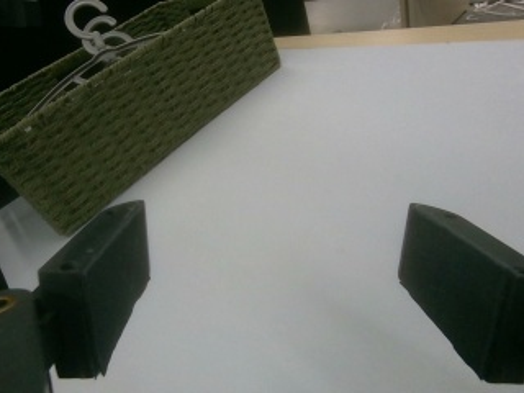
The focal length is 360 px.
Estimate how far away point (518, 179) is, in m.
0.230
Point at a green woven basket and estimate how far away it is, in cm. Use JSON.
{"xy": [72, 151], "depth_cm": 36.0}
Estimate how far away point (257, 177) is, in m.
0.336
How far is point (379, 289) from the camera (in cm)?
20.9
